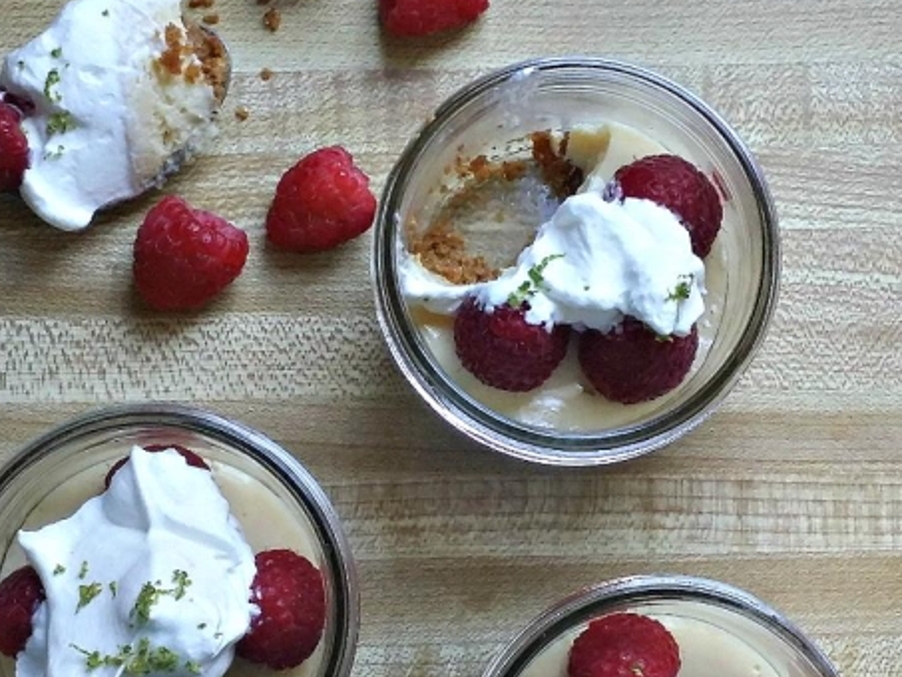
### distance the surface at (383, 540) and the dessert in jar at (150, 612)
[A] 4.4 cm [B] 19.8 cm [C] 7.3 cm [D] 12.0 cm
[C]

### Estimate depth: the whipped cream swirl at (588, 271).
[A] 29.1 cm [B] 44.1 cm
[B]

### distance camera the surface at (383, 540)
[A] 47.6 cm [B] 23.9 cm
[A]

### Measure the straight-line distance from the surface at (144, 419) to the whipped cream swirl at (588, 271).
[A] 16.0 cm [B] 9.4 cm
[B]

### What's the distance to the fresh red raspberry at (506, 345) from the camera position?
[A] 69.3 cm [B] 44.2 cm
[B]

### I want to know how far the dessert in jar at (150, 612) is from the camera.
[A] 42.1 cm [B] 26.3 cm
[A]

### Could you estimate how far the surface at (144, 419) is from the camera?
[A] 24.4 cm [B] 84.7 cm [C] 45.5 cm
[C]

### Depth reading at the surface at (212, 166)?
[A] 48.0 cm [B] 25.7 cm
[A]

